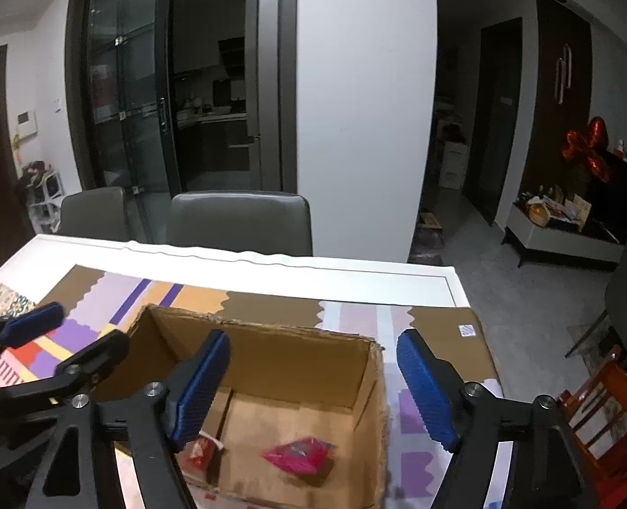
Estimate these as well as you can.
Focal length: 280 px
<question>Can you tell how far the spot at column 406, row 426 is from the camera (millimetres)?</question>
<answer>284mm</answer>
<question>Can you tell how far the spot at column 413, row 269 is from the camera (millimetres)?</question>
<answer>562mm</answer>
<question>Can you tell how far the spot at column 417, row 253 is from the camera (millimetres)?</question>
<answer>1595mm</answer>
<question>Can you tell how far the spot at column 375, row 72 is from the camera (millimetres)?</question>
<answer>962mm</answer>
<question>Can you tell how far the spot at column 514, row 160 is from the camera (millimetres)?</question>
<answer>1850mm</answer>
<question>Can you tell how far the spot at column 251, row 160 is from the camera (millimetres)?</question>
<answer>1520mm</answer>
